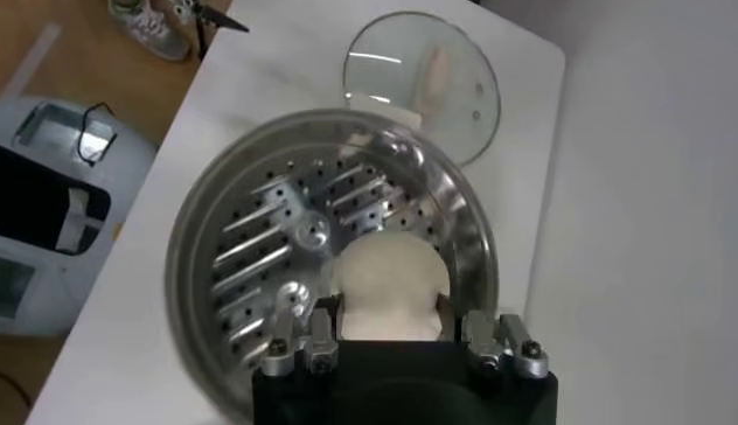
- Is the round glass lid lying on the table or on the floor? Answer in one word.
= Table
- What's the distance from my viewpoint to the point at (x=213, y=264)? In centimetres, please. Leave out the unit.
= 37.3
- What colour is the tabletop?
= The tabletop is white.
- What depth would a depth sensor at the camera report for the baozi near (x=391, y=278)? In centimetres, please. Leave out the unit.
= 23.6
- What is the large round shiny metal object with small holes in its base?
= A steamer basket
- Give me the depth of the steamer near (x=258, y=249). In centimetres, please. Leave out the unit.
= 38.8
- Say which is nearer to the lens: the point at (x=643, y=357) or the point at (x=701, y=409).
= point at (x=701, y=409)
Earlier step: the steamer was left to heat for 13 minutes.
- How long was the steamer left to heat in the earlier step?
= It was left to heat for 13 minutes.
